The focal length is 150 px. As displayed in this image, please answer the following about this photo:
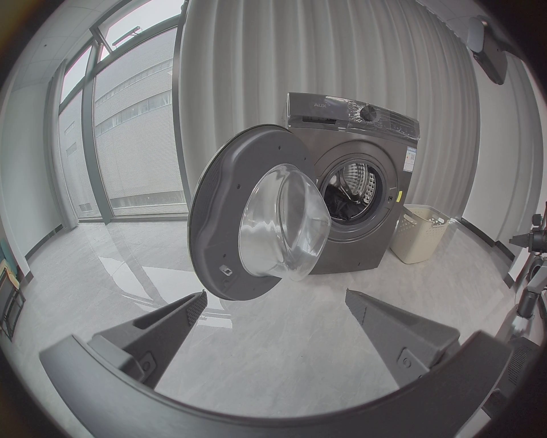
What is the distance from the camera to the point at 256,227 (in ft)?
0.870

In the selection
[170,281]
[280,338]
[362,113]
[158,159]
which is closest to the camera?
[362,113]

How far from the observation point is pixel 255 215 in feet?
0.867

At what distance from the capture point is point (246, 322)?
54.8cm

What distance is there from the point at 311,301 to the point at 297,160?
0.627m

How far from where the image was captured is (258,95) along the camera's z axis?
79.2 cm

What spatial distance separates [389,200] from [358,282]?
466 mm

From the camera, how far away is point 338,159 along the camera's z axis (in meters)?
0.500

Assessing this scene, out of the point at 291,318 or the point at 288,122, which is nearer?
the point at 288,122

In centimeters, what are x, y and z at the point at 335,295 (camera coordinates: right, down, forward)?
(31.8, 38.7, 65.6)

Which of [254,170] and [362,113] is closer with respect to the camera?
[254,170]

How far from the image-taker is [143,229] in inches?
48.65

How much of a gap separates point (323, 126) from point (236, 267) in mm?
506

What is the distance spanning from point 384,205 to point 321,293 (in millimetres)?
525

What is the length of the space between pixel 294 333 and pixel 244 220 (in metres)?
0.543

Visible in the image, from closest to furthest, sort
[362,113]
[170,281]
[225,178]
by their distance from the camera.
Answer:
1. [225,178]
2. [362,113]
3. [170,281]

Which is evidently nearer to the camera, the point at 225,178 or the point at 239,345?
the point at 225,178

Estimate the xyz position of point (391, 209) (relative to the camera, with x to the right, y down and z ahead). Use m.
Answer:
(0.564, -0.044, 0.585)

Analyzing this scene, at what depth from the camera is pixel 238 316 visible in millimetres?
572

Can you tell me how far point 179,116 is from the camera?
2.596ft

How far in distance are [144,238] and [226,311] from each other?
1137mm

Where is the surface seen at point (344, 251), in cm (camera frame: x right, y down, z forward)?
(36.7, 16.7, 69.6)

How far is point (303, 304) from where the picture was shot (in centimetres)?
62.6
